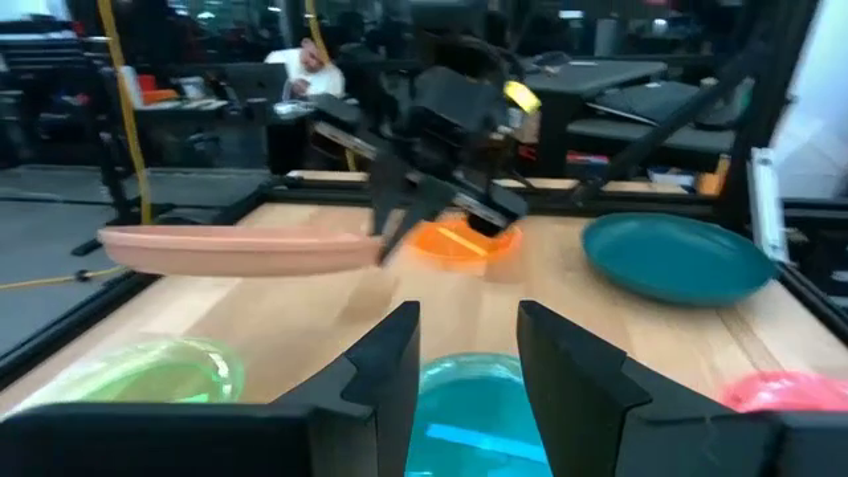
Depth-wise, along the approach, the translucent pink plate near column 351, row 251 lies in front of the fingers by 18.7cm.
Compared with the fingertips, the translucent pink plate sits off to the side by 6.5cm left.
